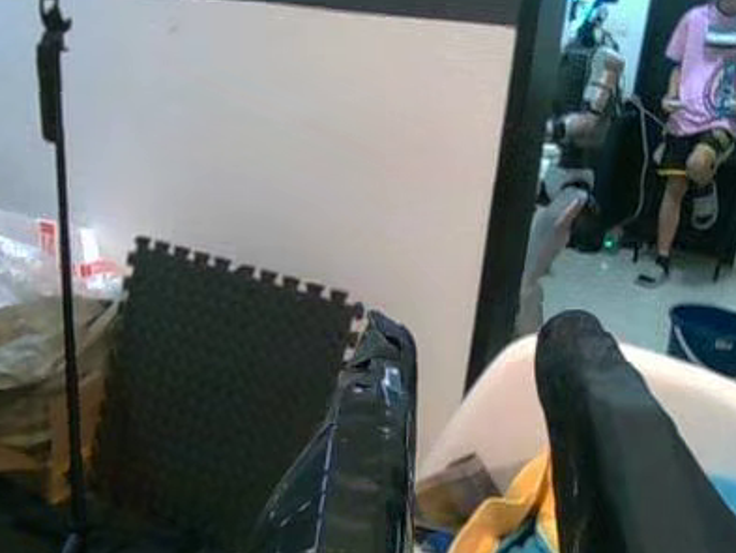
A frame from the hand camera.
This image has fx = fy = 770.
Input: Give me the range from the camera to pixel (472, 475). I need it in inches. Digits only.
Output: 28.0
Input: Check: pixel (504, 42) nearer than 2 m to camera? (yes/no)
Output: yes
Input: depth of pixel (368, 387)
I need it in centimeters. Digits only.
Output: 8.9
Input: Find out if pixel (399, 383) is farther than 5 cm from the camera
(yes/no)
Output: yes
